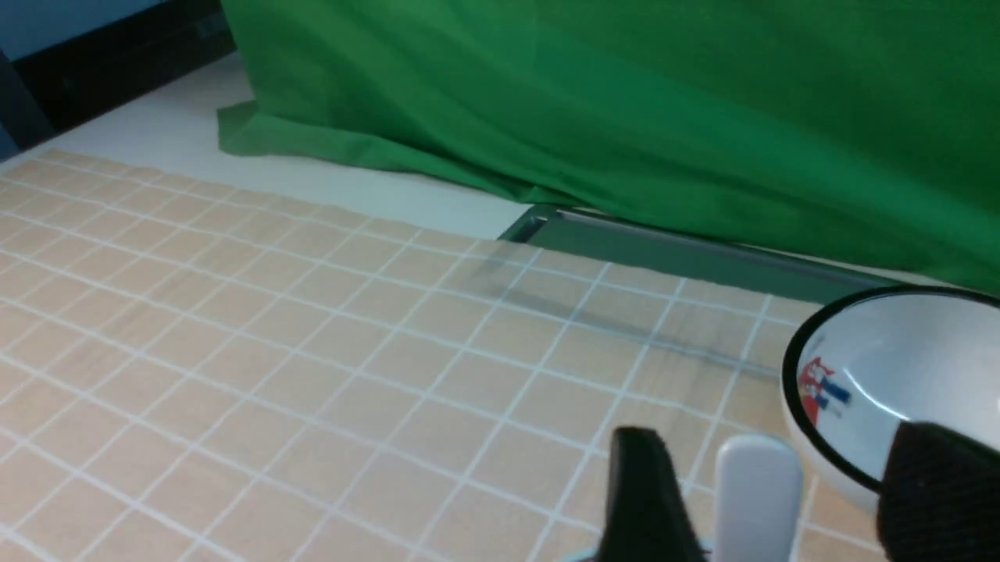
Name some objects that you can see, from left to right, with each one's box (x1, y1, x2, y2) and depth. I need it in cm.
1. green cloth: [219, 0, 1000, 293]; 37.6 cm
2. white bowl: [781, 286, 1000, 514]; 30.5 cm

